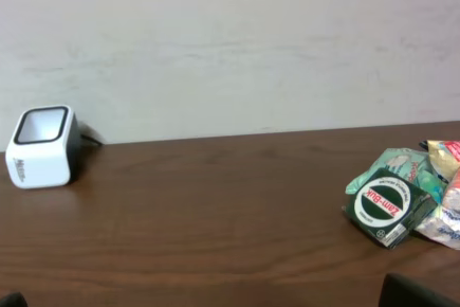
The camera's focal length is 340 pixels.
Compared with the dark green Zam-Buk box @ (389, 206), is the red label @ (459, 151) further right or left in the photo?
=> Right.
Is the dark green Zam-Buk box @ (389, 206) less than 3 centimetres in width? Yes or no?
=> No.
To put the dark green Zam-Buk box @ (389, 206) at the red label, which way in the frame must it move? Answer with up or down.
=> Up.
